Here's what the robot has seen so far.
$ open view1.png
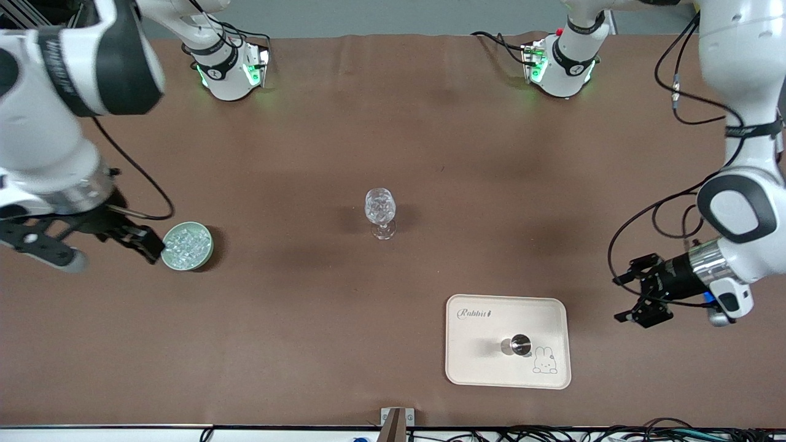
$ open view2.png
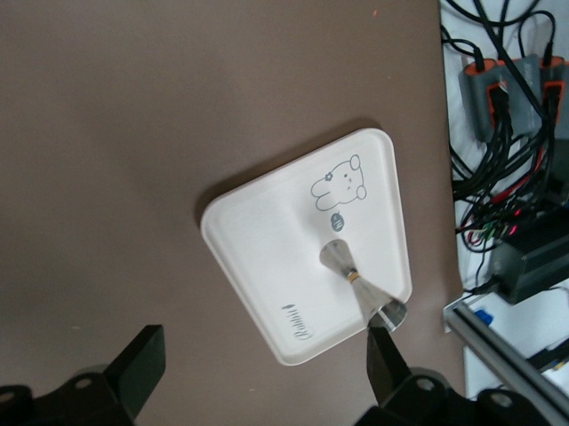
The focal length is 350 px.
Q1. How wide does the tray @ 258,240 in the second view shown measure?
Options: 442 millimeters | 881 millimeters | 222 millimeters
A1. 222 millimeters

